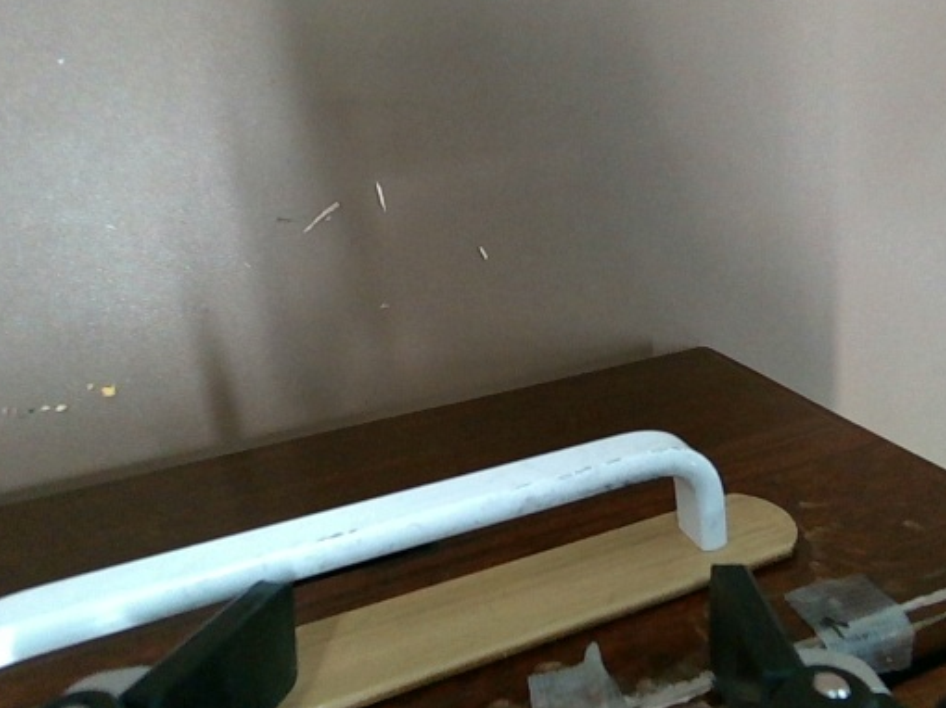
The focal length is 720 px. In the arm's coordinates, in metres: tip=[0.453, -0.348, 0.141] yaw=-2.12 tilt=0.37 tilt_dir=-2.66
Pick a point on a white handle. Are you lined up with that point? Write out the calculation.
White handle: at (43, 619)
Where the gripper would land: (405, 370)
Gap right in the image ≈ -0.084 m
Gap up in the image ≈ 0.022 m, after correcting for the viewing angle (in raw pixels, the point is below the landing spot)
Image right, in the arm's axes = (cos(yaw), sin(yaw)) = (cos(-2.12), sin(-2.12)) = (-0.522, -0.853)
Image up, in the arm's axes = (-sin(yaw), cos(yaw)) = (0.853, -0.522)
Move = gap right · image right + gap up · image up = -0.084 · (-0.522, -0.853) + 0.022 · (0.853, -0.522) = (0.063, 0.060) m
Target = tip + move = (0.453, -0.348) + (0.063, 0.060) = (0.516, -0.288) m
Length of the move = √(0.063² + 0.060²) = 0.087 m
Lined up (within 0.02 m)? 0.087 ≥ 0.02, so no
